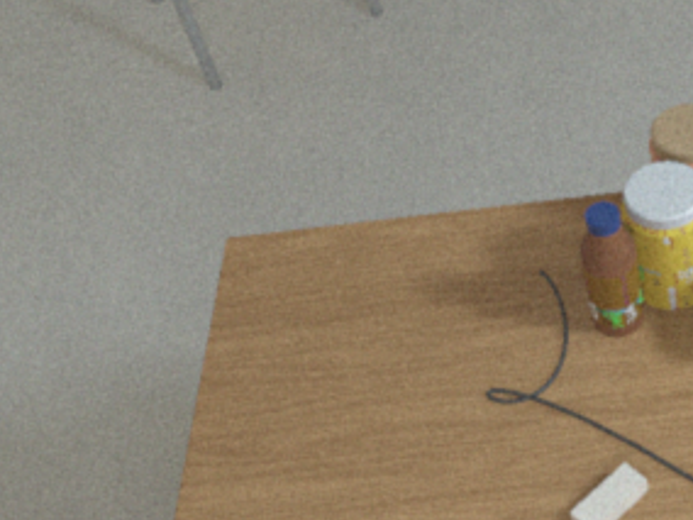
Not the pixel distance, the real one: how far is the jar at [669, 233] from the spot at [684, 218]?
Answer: 0.02 m.
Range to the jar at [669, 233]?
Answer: 1.15 m.
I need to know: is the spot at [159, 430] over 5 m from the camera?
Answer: No.
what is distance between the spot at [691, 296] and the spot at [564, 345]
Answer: 0.13 m.
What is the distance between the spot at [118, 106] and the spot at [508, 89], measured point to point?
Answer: 0.83 m.
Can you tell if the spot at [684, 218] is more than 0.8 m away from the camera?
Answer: Yes.
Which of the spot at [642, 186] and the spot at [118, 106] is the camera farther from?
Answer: The spot at [118, 106].
